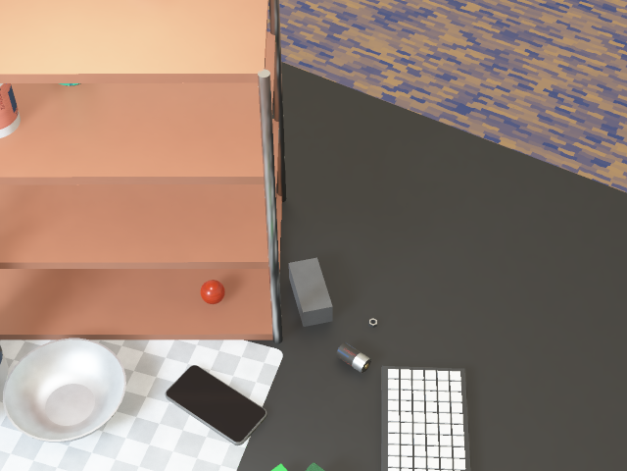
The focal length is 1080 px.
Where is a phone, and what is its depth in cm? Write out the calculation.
Location: (216, 404)
Opposite edges: (203, 423), (228, 386)
Apparent size = √((228 − 203)² + (423 − 386)²) = 45 px
Physical size ≈ 7.1 cm
Depth = focal length × physical size / apparent size = 1080 × 7.1 / 45 = 170.4 cm
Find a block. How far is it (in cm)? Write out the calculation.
Location: (311, 291)
Opposite edges: (301, 261), (319, 323)
Apparent size = √((319 − 301)² + (323 − 261)²) = 65 px
Physical size ≈ 11.0 cm
Depth = focal length × physical size / apparent size = 1080 × 11.0 / 65 = 182.8 cm
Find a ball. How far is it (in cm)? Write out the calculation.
Location: (213, 291)
Opposite edges: (200, 291), (224, 291)
Apparent size = 224 − 200 = 24 px
Physical size ≈ 3.9 cm
Depth = focal length × physical size / apparent size = 1080 × 3.9 / 24 = 175.5 cm
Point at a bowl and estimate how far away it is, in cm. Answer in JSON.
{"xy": [64, 390], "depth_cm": 165.2}
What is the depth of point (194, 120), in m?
1.51
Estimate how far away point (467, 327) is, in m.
1.73
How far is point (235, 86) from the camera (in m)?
1.56
